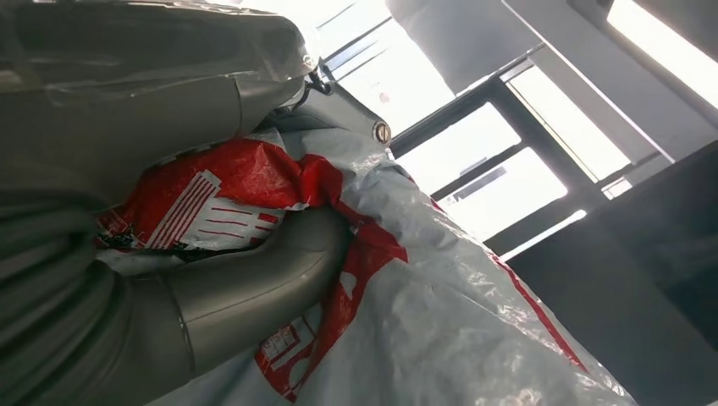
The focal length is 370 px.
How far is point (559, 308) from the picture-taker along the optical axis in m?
0.283

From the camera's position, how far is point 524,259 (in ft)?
1.002

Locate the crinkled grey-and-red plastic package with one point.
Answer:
(407, 321)
